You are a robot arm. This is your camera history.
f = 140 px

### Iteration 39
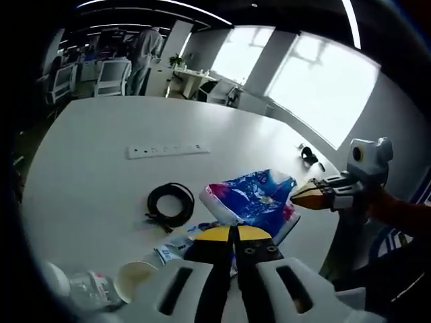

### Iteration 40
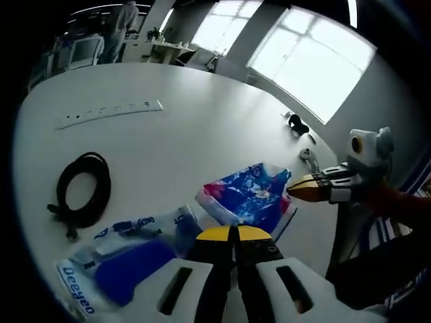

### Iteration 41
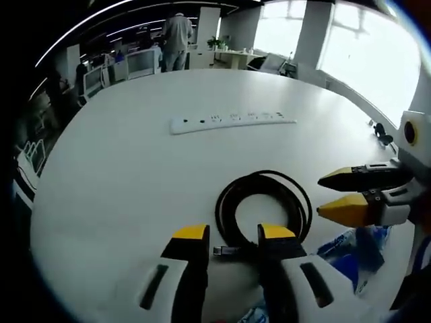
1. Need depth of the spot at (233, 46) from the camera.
I'd estimate 3.776m.
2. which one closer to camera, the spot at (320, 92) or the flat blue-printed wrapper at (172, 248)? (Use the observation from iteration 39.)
the flat blue-printed wrapper at (172, 248)
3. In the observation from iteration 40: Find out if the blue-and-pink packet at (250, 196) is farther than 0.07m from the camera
yes
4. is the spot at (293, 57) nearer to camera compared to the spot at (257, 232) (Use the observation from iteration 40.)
no
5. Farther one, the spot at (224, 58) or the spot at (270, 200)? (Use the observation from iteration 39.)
The spot at (224, 58) is the more distant one.
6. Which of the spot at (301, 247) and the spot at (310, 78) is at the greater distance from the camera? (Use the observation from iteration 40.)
The spot at (310, 78), I'd say.
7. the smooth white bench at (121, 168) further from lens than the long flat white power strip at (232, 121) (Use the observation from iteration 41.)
no
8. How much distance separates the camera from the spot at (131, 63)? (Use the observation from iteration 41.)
It's roughly 1.081m from the lens.
